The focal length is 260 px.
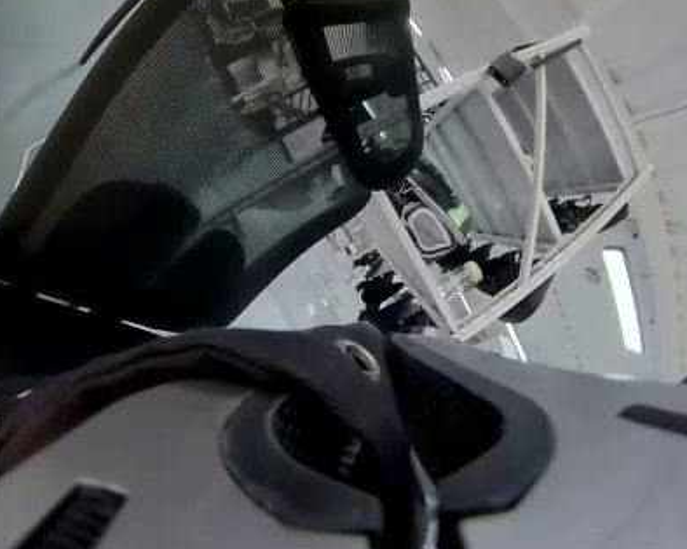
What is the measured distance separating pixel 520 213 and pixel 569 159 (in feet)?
1.40

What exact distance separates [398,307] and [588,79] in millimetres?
1200

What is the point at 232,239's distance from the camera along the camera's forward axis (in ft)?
1.42

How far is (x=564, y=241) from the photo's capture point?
644mm

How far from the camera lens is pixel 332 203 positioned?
528 mm

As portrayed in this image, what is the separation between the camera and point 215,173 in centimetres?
32.5

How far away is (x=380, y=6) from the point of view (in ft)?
0.65

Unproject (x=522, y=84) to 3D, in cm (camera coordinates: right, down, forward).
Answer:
(76.7, -78.4, 77.3)

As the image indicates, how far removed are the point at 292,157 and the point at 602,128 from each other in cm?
106.8

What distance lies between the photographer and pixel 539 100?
52.2cm

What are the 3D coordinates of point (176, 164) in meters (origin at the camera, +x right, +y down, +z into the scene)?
(-0.207, -0.122, 0.280)

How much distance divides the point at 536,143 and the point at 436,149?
60.0 cm

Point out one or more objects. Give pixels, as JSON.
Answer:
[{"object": "dark bag strap", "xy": [173, 372]}]

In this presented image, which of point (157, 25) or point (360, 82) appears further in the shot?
point (360, 82)

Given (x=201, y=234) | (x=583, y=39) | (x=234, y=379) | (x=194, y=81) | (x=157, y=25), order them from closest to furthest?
(x=234, y=379) < (x=157, y=25) < (x=194, y=81) < (x=201, y=234) < (x=583, y=39)

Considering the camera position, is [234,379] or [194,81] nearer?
[234,379]

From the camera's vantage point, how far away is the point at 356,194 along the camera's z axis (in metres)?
0.55

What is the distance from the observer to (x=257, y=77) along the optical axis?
257 millimetres
